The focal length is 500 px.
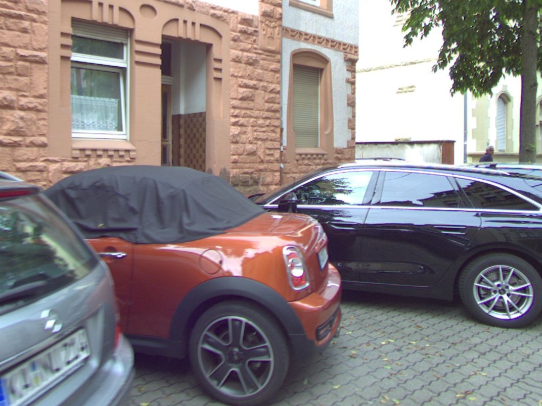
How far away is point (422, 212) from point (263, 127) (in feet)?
19.9

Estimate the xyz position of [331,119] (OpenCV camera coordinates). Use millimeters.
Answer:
(1478, -2040, 13018)

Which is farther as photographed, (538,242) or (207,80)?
(207,80)

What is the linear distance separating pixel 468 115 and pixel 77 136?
1610 cm

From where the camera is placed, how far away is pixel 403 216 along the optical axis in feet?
17.3

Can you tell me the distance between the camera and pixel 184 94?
34.5ft

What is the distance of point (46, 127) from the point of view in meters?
7.27

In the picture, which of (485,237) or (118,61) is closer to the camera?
(485,237)

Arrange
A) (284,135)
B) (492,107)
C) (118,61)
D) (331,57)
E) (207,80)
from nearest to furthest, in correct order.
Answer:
1. (118,61)
2. (207,80)
3. (284,135)
4. (331,57)
5. (492,107)

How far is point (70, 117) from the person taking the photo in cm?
756

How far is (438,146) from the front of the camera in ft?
58.1

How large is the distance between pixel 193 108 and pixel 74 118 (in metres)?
2.96

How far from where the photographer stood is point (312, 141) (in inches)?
503

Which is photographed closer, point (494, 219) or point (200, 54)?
point (494, 219)

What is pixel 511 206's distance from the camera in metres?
5.17

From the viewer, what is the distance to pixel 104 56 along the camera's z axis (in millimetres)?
8196

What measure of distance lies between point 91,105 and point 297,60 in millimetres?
5482

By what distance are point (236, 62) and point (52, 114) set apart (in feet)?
13.5

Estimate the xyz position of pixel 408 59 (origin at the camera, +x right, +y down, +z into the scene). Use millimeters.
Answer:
(5499, -5656, 21429)

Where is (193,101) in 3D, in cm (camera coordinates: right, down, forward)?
(-160, -205, 1032)

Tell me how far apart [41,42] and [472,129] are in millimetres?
16931

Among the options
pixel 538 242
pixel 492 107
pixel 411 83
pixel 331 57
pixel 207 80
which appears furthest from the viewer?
pixel 411 83

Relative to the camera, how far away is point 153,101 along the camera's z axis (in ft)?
28.5
